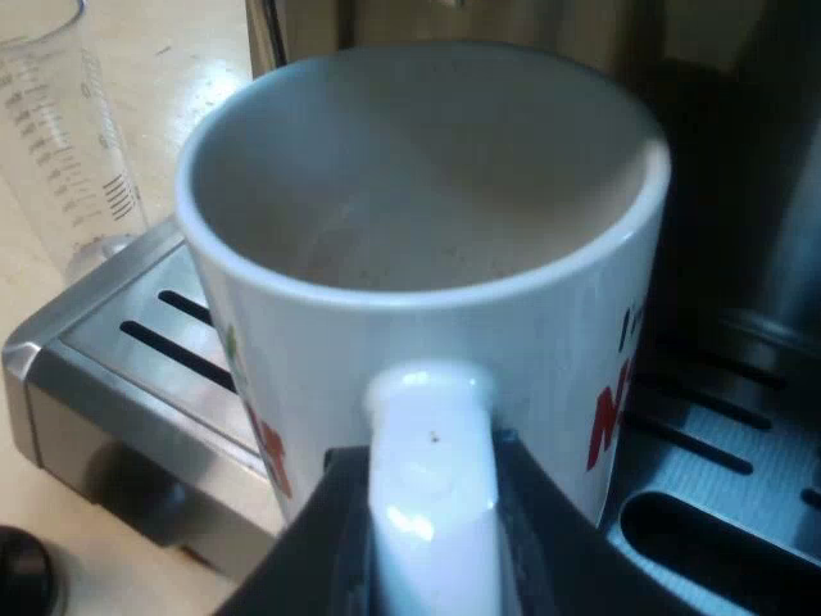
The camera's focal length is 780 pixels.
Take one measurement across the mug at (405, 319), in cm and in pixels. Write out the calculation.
Real size ~ 7.6 cm
Opposite edges: (201, 281), (630, 362)
Apparent size = sqrt((630 - 201)**2 + (362 - 281)**2) = 437 px
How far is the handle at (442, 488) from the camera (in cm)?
9.7
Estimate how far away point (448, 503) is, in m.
0.093
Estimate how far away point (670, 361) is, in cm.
22.3
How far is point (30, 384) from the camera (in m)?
0.230
